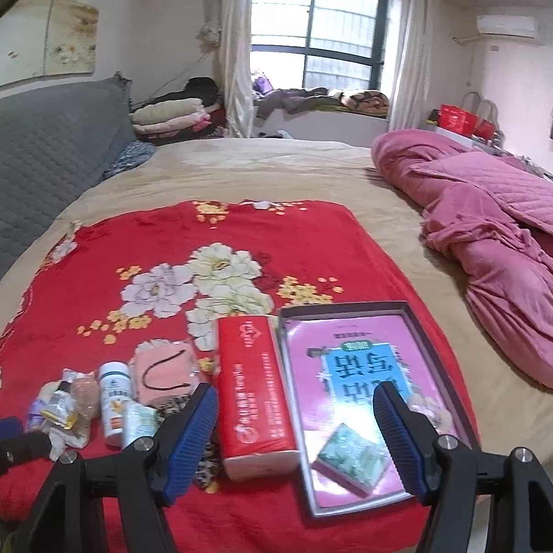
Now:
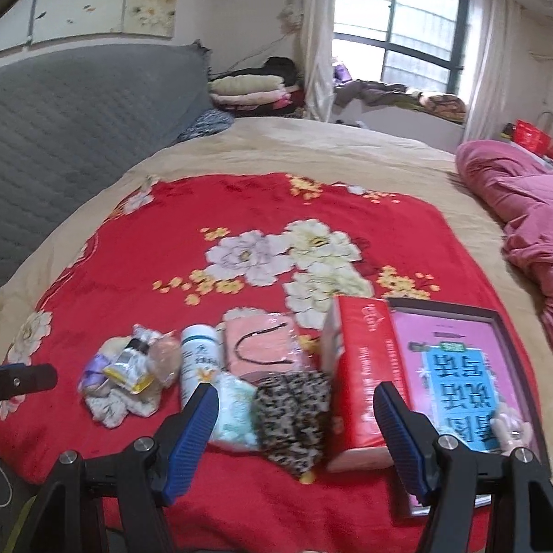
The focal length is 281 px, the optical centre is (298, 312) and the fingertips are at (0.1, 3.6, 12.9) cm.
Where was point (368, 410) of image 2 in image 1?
[242, 421]
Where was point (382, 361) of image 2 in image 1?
[257, 374]
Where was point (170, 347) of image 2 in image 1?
[88, 385]
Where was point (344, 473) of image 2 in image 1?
[247, 481]
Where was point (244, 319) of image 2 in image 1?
[150, 350]
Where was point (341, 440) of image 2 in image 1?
[223, 451]
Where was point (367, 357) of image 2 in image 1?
[241, 373]
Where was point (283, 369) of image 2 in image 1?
[182, 392]
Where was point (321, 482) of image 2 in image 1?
[224, 491]
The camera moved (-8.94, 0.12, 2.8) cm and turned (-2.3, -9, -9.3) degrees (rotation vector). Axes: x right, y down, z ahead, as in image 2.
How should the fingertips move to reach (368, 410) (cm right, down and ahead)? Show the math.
Same point in image 1: (242, 421)
Lens distortion: too large to triangulate
Depth ≈ 22.8 cm
Right of the camera ≈ 6.1 cm
Down from the camera ≈ 8.4 cm
Offset = (right, down, depth) − fingertips = (6.1, 8.4, 22.8) − (0.1, 3.6, 12.9) = (6.0, 4.8, 9.9) cm
Between the fingers? no
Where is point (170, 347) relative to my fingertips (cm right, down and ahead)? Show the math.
Same point in image 1: (88, 385)
Lens distortion: too large to triangulate
Depth ≈ 28.5 cm
Right of the camera ≈ -14.0 cm
Down from the camera ≈ 3.8 cm
Offset = (right, down, depth) − fingertips = (-14.0, 3.8, 28.5) − (0.1, 3.6, 12.9) = (-14.1, 0.2, 15.6) cm
Between the fingers? no
